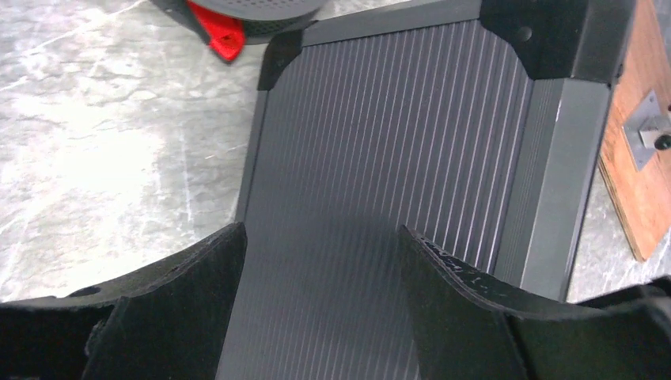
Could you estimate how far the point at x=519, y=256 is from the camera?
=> 5.7 inches
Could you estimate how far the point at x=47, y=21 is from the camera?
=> 10.0 inches
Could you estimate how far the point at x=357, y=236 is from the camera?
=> 8.1 inches
